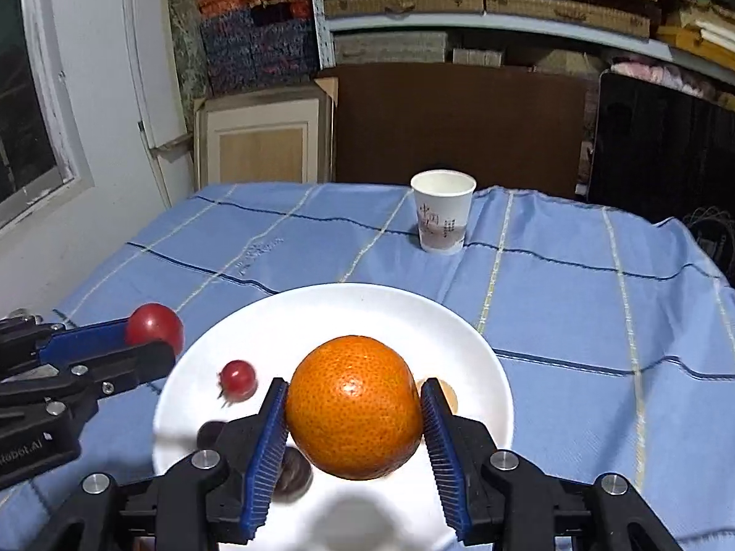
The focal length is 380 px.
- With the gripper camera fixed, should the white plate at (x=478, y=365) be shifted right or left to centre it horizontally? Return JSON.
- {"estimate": "left"}
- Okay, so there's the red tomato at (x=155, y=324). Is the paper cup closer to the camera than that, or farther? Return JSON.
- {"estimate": "farther"}
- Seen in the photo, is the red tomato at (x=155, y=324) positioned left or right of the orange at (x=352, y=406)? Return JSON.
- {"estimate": "left"}
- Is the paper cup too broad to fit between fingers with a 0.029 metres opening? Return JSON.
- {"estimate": true}
